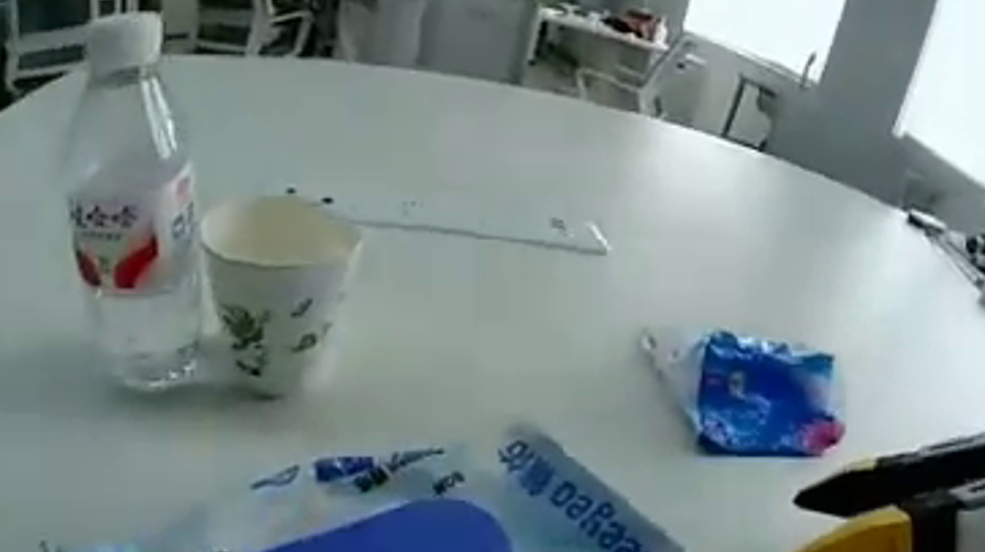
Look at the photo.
- Towing the white power strip and the paper cup away from the lens together, is the paper cup the trailing one? Format: JSON
- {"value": "yes"}
- Would the paper cup be on the right or left hand side of a person looking over the camera's shoulder? Format: JSON
- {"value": "left"}
- If a radar at the camera scanned the scene, which of the white power strip or the paper cup would give the shorter echo delay? Format: JSON
- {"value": "the paper cup"}
- Scanning this image right to left, as in Arabic, would you reach the paper cup after or before the centre? Format: JSON
- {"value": "after"}
